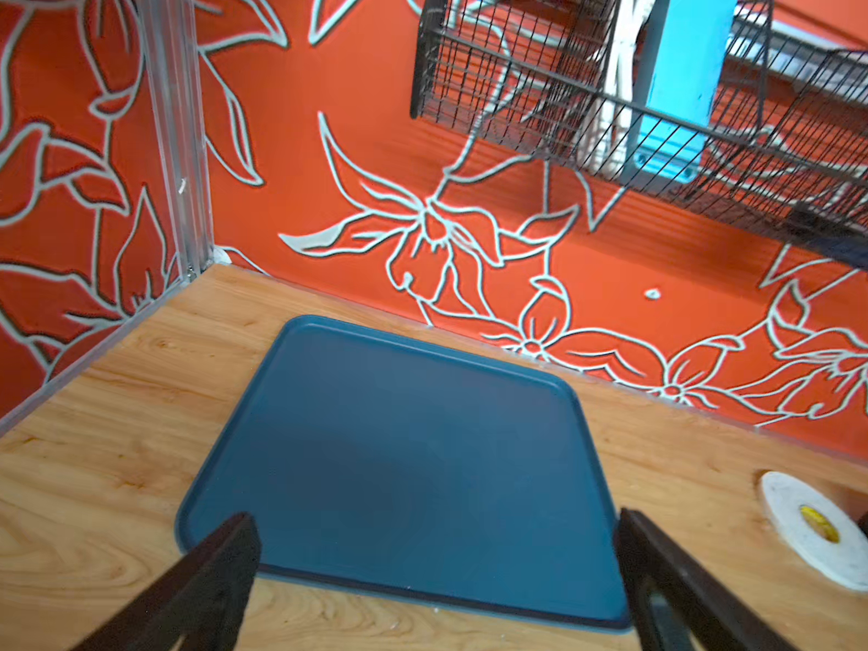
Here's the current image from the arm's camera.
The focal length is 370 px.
Q: how much to nudge the hand left or right for the blue tray at (x=406, y=459)
A: To be in line with the blue tray at (x=406, y=459), the fingertips should slide 2.6 cm left.
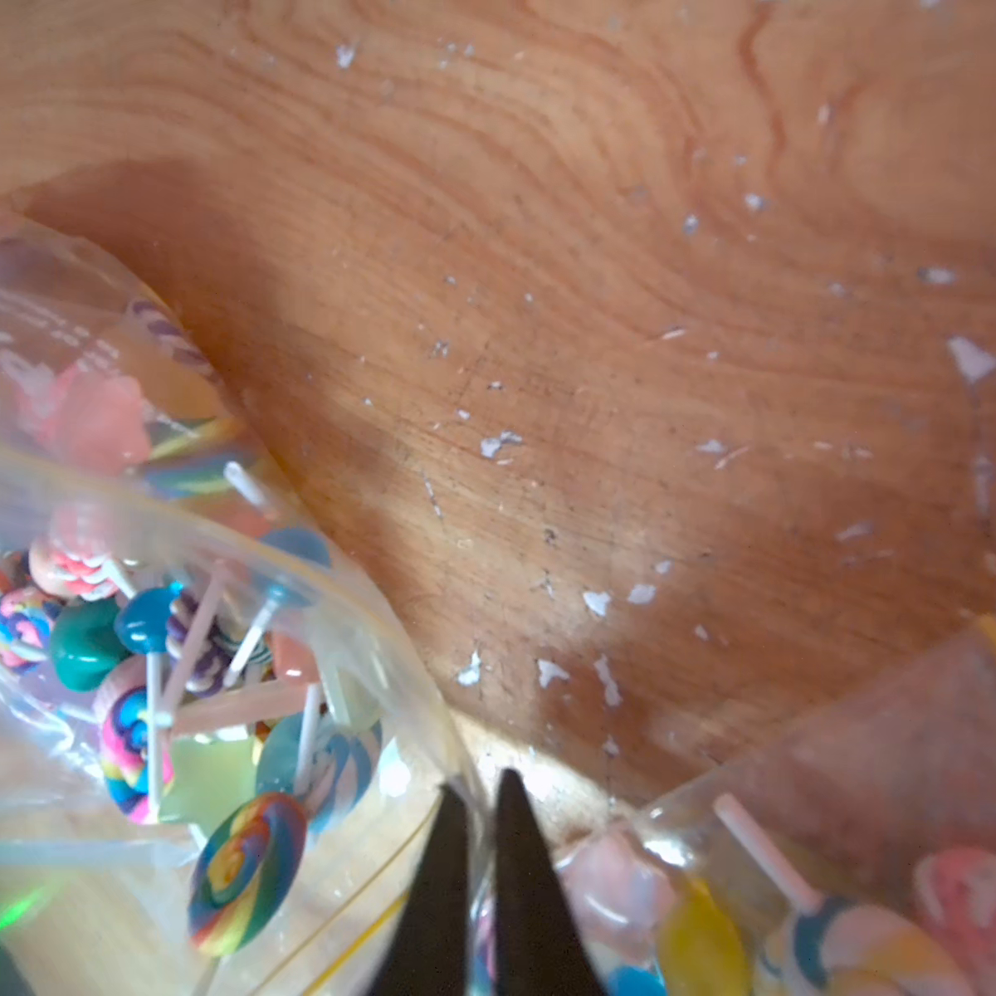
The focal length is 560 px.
Q: how much to nudge the hand left or right for the yellow zip strip at (x=992, y=627)
A: To be in line with the yellow zip strip at (x=992, y=627), the fingertips should slide 6.7 cm right.
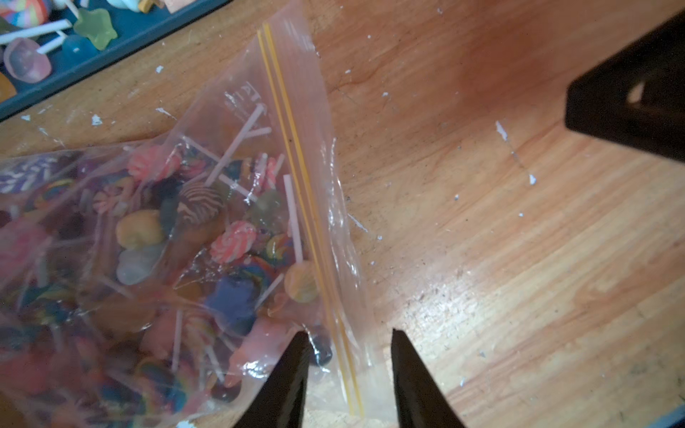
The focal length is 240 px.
Q: how much to nudge the hand left or right for the blue tray at (x=141, y=29)
A: To be in line with the blue tray at (x=141, y=29), the fingertips should slide 12.6 cm left.
